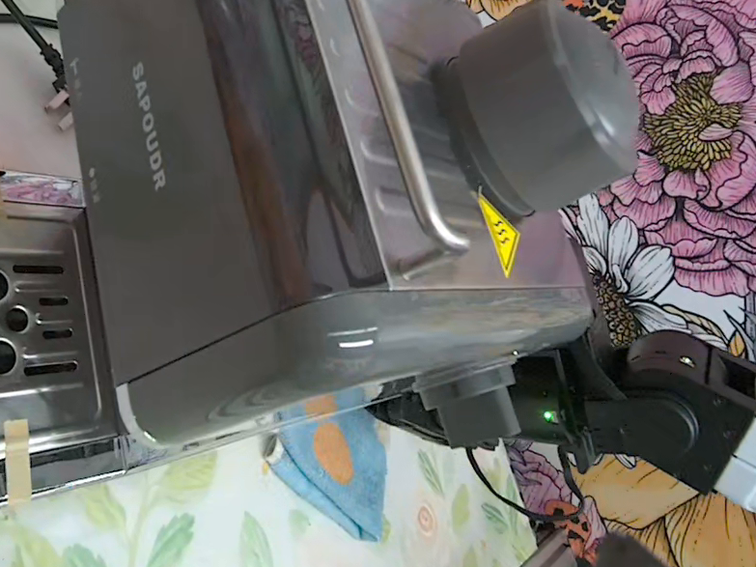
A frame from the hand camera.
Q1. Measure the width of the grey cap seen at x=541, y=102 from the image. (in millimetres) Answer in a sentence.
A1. The physical width of the grey cap seen at x=541, y=102 comes out to 68 millimetres.

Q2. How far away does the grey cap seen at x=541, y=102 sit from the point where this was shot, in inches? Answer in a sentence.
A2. The range from the camera to the grey cap seen at x=541, y=102 is 8.6 inches.

